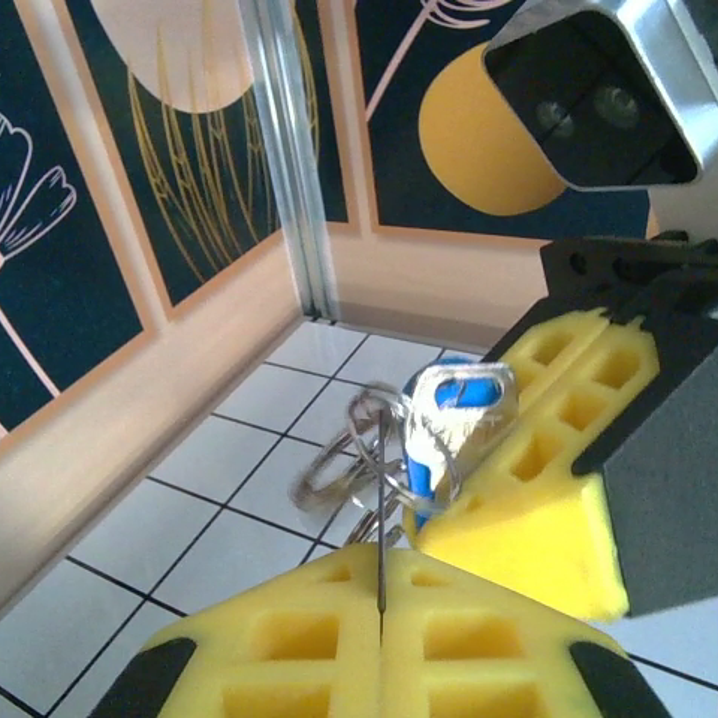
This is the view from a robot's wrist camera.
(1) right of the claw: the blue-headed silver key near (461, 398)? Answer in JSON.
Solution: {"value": true}
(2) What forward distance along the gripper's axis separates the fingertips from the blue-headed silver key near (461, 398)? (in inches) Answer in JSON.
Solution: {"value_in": 1.3}
